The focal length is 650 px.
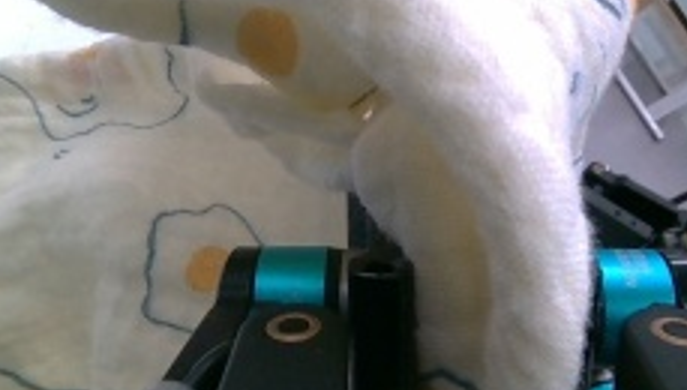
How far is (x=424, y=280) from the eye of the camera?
0.09m

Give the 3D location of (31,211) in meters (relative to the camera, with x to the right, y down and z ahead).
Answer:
(-0.063, 0.003, 0.135)

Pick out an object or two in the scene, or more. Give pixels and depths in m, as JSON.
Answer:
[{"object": "cloth", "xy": [379, 16], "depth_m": 0.073}]

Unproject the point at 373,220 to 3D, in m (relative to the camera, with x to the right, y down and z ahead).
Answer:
(0.004, 0.004, 0.092)

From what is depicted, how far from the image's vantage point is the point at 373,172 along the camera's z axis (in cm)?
8.6

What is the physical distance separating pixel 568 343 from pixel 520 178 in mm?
20

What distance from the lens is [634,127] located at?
3.12 metres

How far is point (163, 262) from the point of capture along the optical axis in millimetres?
127

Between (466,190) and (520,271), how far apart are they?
0.01 meters

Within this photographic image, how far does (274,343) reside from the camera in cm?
7.1

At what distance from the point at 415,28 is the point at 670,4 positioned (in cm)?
444.1

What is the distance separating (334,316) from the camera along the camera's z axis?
7.6 centimetres

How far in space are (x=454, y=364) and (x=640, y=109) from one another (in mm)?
3514

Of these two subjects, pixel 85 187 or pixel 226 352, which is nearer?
pixel 226 352

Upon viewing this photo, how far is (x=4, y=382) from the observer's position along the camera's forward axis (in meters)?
0.14

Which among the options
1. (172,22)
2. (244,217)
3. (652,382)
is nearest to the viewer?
(652,382)

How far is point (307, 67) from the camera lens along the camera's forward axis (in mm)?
92

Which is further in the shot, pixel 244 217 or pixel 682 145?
pixel 682 145
